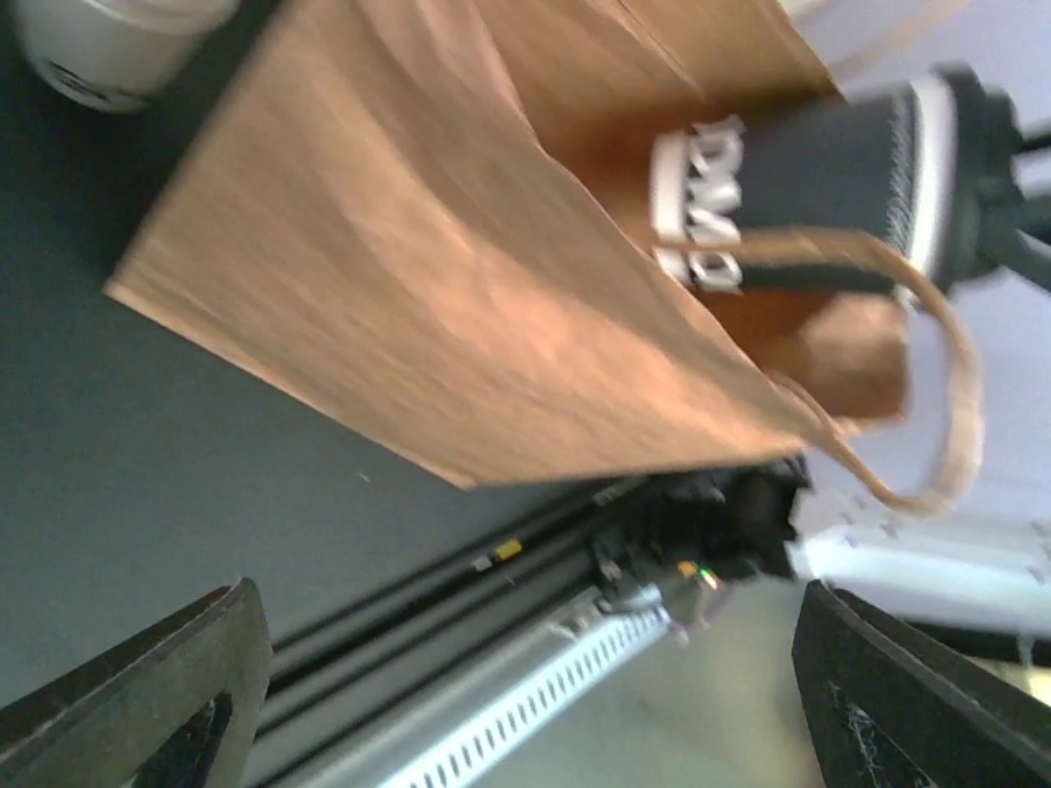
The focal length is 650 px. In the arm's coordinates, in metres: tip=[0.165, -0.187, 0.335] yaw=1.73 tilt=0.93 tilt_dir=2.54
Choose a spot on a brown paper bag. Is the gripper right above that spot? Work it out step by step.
Brown paper bag: at (403, 230)
Where the gripper would land: (113, 537)
Gap right in the image: about 0.037 m
Gap up in the image: about 0.108 m
Image right, in the arm's axes = (cos(yaw), sin(yaw)) = (cos(1.73), sin(1.73)) = (-0.159, 0.987)
Image up, in the arm's axes = (-sin(yaw), cos(yaw)) = (-0.987, -0.159)
Move = gap right * image right + gap up * image up = 0.037 * (-0.159, 0.987) + 0.108 * (-0.987, -0.159) = (-0.112, 0.019) m
New position = tip + move = (0.165, -0.187) + (-0.112, 0.019) = (0.053, -0.168) m
Distance to move = sqrt((-0.112)^2 + 0.019^2) = 0.114 m
Lined up (within 0.02 m)? 0.114 >= 0.02, so no
